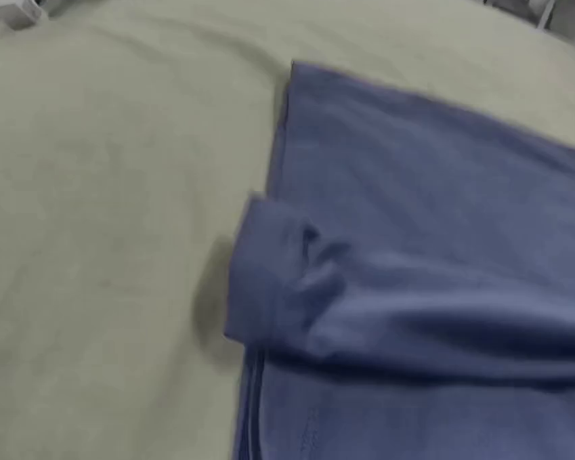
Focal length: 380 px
**Question:** Straight-line distance, the spot at (x=465, y=309) to the spot at (x=242, y=362)? In m, please.
**Answer:** I'd say 0.08 m.

**Question:** What margin of depth does the spot at (x=122, y=238) have over the spot at (x=198, y=337)? In m, please.
**Answer:** About 0.03 m further away.

**Question:** In the actual world, the spot at (x=4, y=217) is how far from the spot at (x=198, y=337)? In m, please.
**Answer:** Roughly 0.12 m.

**Question:** Tell me how far it is between the spot at (x=122, y=238) and the spot at (x=74, y=242). In m, please.
**Answer:** approx 0.02 m

**Question:** How far away does the spot at (x=74, y=242) sit from the point where this was shot? In m, please.
**Answer:** Estimated at 0.15 m.

**Question:** From the camera, how far is the spot at (x=465, y=309)? In m, please.
**Answer:** Depth: 0.12 m.

**Question:** Give me the range from the camera to the spot at (x=4, y=217). In m, please.
**Answer:** Estimated at 0.15 m.

**Question:** Let me know the depth of the spot at (x=242, y=362). In m, please.
**Answer:** The spot at (x=242, y=362) sits about 0.12 m away.

